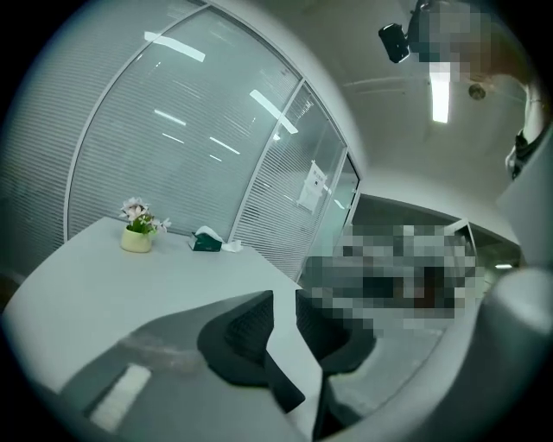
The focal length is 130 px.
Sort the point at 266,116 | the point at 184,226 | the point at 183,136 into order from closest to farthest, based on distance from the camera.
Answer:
the point at 183,136
the point at 184,226
the point at 266,116

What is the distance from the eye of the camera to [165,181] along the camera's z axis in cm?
55.4

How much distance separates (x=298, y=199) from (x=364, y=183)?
1.832m

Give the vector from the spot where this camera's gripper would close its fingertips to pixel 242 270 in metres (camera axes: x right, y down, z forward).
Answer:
(-0.180, 0.176, 0.477)

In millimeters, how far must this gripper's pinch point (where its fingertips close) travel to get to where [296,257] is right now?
1462

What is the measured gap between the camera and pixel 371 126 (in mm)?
1918

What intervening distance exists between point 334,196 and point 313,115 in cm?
105.2

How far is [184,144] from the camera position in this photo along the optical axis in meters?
0.557

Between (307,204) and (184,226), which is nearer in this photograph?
(184,226)

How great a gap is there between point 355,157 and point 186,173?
2.231m

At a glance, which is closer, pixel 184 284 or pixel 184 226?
pixel 184 284

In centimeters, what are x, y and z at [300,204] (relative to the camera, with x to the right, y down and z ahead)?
(21.5, -18.4, 127.9)

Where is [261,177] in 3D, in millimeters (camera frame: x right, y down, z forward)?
(-127, -334, 926)

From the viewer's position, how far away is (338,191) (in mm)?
1730

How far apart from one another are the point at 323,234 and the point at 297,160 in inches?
43.61

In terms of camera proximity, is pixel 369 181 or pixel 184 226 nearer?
pixel 184 226

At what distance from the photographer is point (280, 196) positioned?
109.3cm

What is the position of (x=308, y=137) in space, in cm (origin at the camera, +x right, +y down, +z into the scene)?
(27.9, -81.1, 109.7)

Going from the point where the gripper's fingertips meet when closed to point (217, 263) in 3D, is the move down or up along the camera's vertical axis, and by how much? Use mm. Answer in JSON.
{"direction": "down", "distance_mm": 137}

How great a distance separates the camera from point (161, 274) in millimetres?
313

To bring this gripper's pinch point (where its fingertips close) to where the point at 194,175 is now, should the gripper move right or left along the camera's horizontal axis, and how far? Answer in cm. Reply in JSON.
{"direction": "left", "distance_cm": 48.8}

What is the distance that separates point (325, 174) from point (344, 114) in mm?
964

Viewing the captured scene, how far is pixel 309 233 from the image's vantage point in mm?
1540

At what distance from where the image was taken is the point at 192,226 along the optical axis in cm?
71.8

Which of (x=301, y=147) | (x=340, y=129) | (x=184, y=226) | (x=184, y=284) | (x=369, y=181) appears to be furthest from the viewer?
(x=369, y=181)

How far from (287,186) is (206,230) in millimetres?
751

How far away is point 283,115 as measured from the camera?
0.868 m
